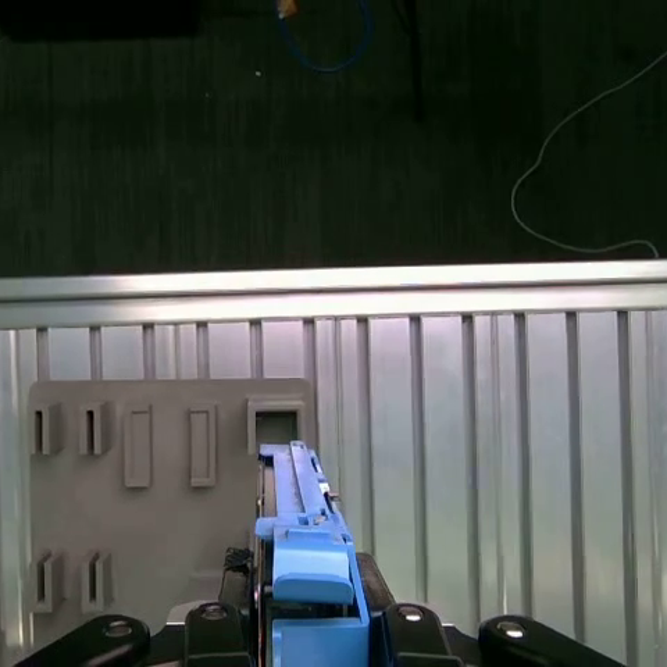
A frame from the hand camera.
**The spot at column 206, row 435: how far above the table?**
1.6 centimeters

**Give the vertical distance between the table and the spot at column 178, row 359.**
0.0 centimeters

